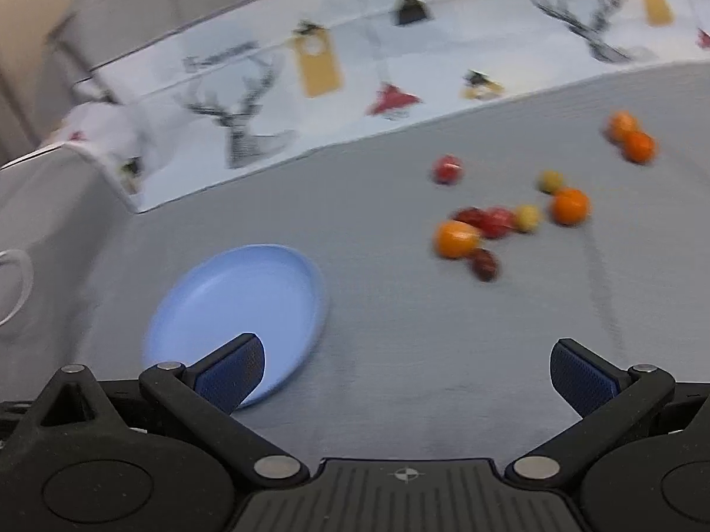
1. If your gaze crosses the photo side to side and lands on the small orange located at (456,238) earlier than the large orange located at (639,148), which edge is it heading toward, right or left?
right
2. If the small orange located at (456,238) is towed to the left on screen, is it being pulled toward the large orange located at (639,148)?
no
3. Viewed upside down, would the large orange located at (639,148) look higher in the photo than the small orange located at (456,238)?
no
